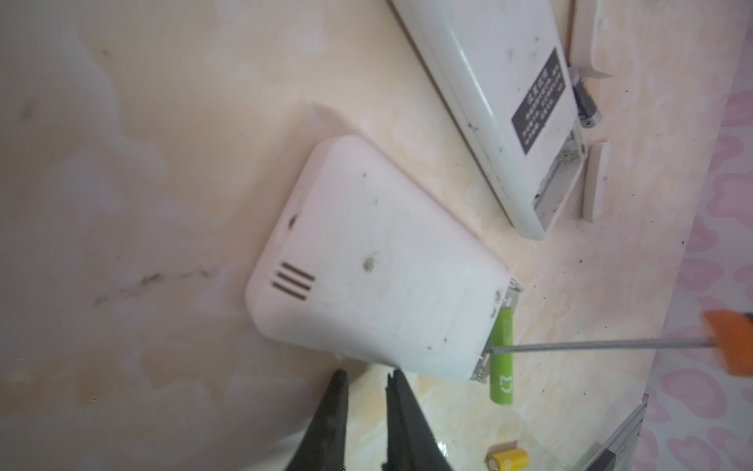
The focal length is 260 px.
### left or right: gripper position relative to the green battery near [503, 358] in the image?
Left

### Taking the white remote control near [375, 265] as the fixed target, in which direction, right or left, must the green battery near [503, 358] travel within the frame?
Left

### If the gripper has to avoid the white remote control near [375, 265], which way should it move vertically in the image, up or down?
Down

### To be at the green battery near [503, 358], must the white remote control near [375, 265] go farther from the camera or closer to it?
Farther

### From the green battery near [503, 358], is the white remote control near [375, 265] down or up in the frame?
Up

